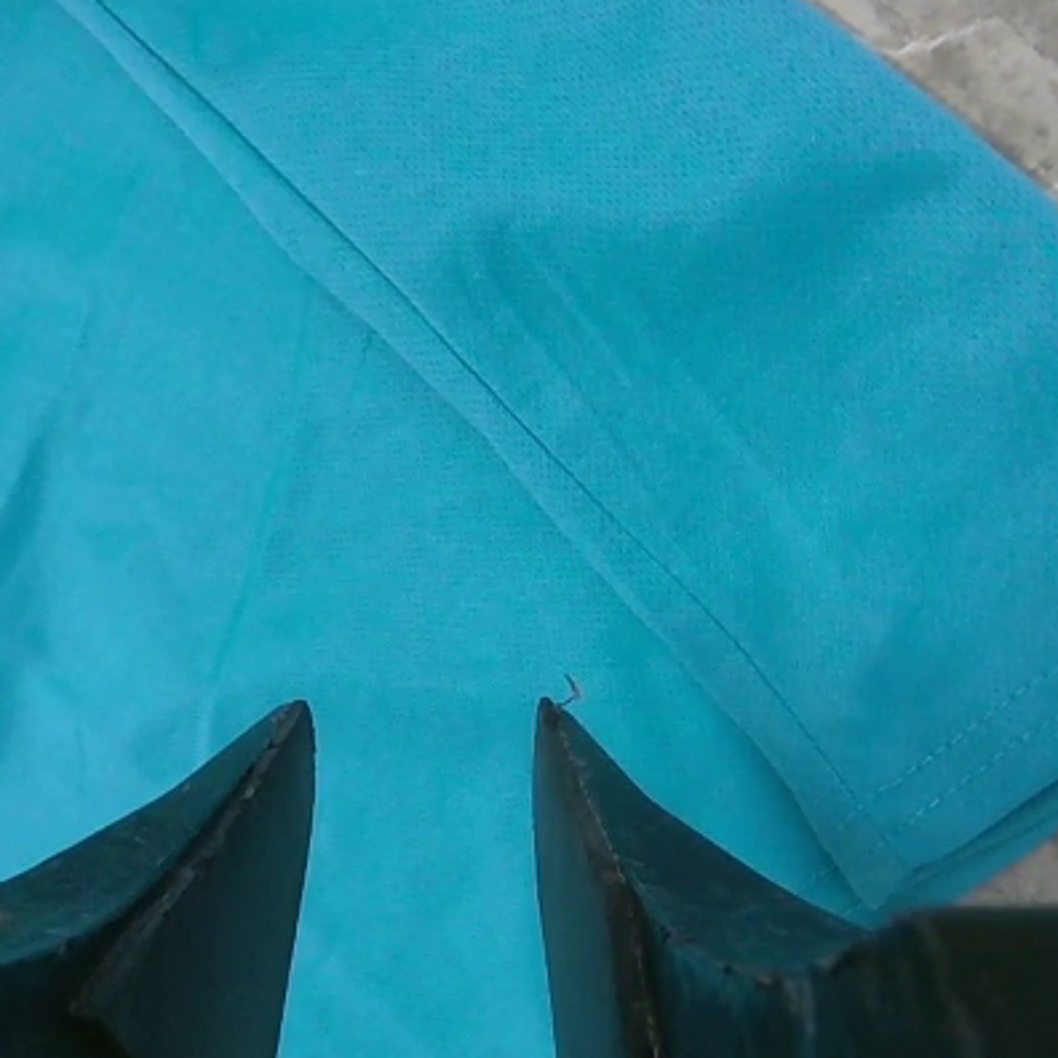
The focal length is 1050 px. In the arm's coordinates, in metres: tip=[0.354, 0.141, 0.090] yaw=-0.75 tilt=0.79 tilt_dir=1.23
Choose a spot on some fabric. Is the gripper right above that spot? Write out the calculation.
Fabric: at (110, 359)
Spot straight below the gripper: (571, 632)
Error right in the picture ≈ -0.113 m
Error up in the picture ≈ 0.058 m
Picture right, in the arm's axes = (cos(yaw), sin(yaw)) = (cos(-0.75), sin(-0.75)) = (0.732, -0.682)
Picture up, in the arm's axes = (-sin(yaw), cos(yaw)) = (0.682, 0.732)
Move = error right × picture right + error up × picture up = -0.113 × (0.732, -0.682) + 0.058 × (0.682, 0.732) = (-0.043, 0.120) m
New position = tip + move = (0.354, 0.141) + (-0.043, 0.120) = (0.311, 0.261) m
Distance to move = √((-0.043)² + 0.120²) = 0.127 m
Lined up (within 0.02 m)? 0.127 ≥ 0.02, so no
